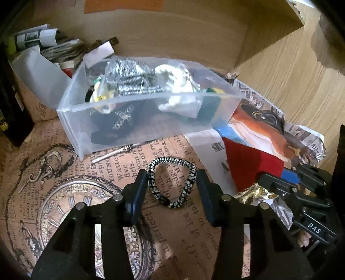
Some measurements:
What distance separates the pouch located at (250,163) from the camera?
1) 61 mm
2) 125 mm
2
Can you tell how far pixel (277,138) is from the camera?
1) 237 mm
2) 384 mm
1
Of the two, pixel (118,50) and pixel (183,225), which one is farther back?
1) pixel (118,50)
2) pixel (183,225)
1
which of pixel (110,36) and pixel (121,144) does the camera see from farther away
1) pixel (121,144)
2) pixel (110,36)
2
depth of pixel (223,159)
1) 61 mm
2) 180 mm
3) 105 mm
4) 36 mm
2
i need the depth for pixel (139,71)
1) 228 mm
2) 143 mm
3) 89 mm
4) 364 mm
2
